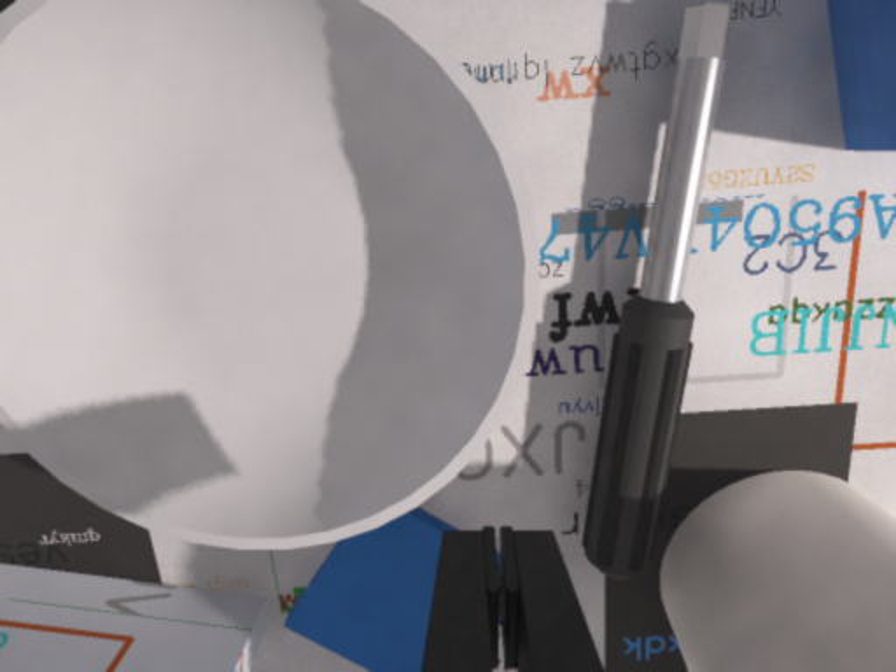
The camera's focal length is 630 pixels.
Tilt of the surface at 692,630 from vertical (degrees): 2
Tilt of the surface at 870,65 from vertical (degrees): 0
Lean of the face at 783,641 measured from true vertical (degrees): 2
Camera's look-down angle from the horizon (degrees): 73
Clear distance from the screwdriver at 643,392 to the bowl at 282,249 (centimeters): 2.7
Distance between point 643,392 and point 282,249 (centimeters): 8.9
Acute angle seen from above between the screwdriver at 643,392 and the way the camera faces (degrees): 1
